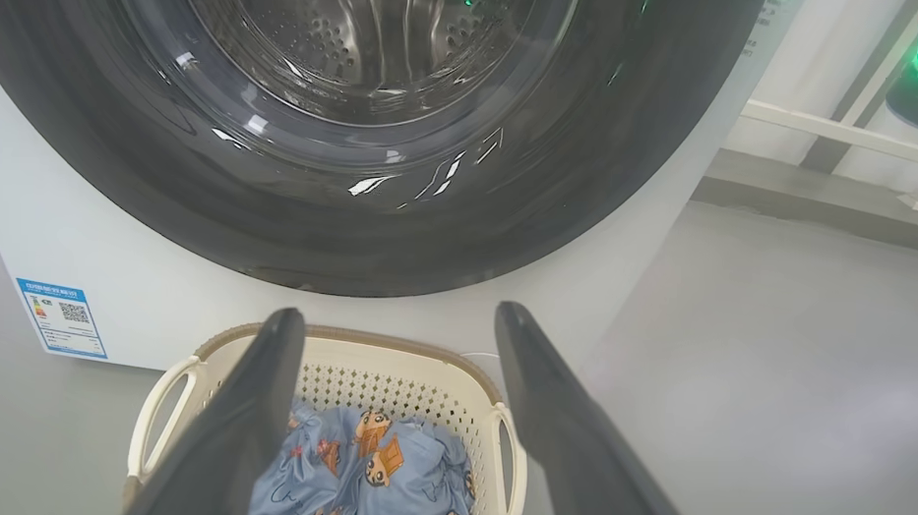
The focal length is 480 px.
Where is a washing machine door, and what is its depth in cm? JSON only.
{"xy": [80, 135], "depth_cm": 33.5}
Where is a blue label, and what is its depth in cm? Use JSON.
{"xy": [61, 318], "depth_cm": 49.9}
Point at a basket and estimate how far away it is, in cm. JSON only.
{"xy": [413, 379], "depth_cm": 51.1}
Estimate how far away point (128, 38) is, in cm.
32.4
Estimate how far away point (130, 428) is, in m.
0.516
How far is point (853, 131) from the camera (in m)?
1.260
